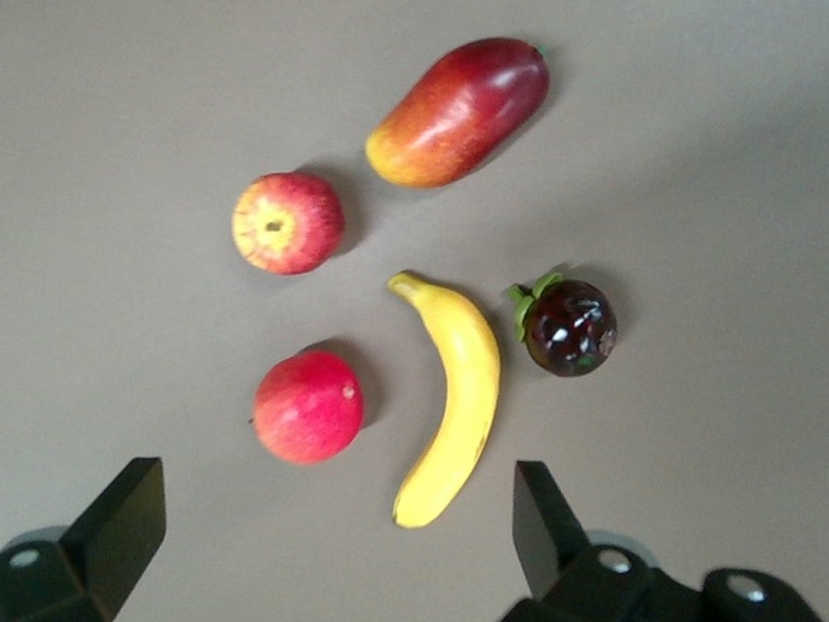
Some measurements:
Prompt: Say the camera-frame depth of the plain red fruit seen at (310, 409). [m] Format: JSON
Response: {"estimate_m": 0.396}

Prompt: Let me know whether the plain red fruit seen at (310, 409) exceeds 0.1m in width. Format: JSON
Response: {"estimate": false}

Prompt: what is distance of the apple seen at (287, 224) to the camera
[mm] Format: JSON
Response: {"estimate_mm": 376}

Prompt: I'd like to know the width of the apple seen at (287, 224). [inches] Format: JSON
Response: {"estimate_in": 2.9}

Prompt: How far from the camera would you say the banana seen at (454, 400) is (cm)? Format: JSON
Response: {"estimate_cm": 40.1}

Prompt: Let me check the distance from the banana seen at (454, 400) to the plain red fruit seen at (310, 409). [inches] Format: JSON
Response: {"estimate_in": 3.8}

